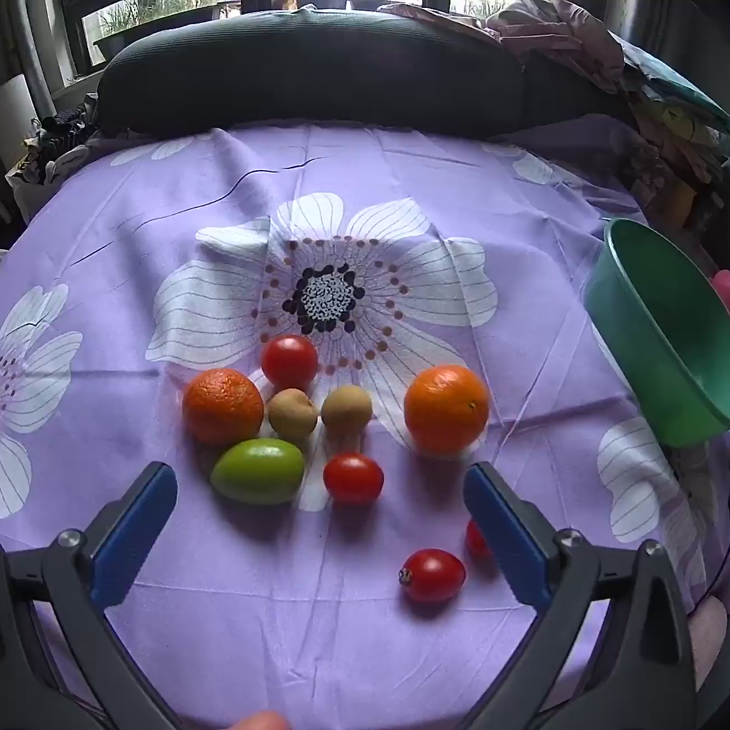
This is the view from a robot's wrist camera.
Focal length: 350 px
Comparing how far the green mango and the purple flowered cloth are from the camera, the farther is the purple flowered cloth.
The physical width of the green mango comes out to 4.4 cm.
